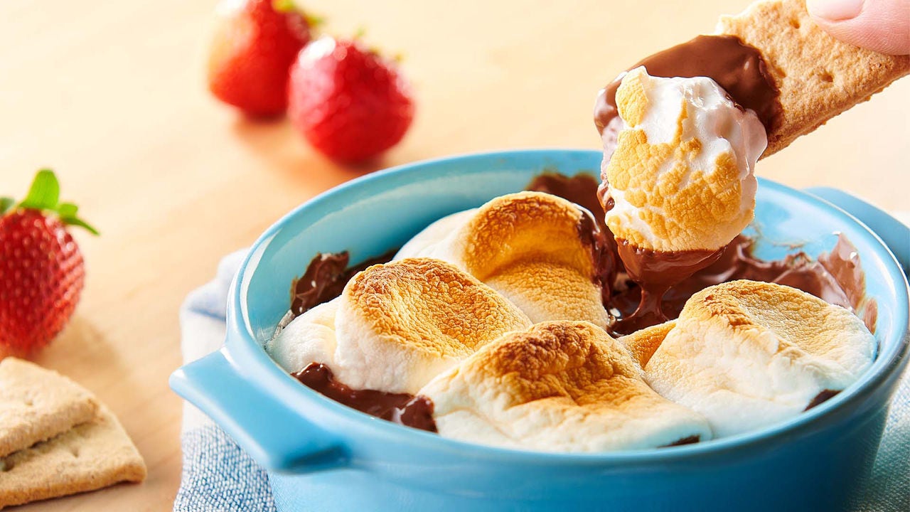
(1) Tell me the width of the red strawberry seen at column 348, row 100 in the real world.
Solution: About 0.028 m.
(2) From the camera, how far is the red strawberry seen at column 348, row 100?
Solution: About 0.393 m.
(3) Find which of the strawberry stem seen at column 48, row 200 and the toasted marshmallow seen at column 556, row 395 lies farther from the camera.
Solution: The strawberry stem.
(4) Tell me the distance from the viewpoint to the bowl handle seen at column 251, row 417.
Solution: About 0.239 m.
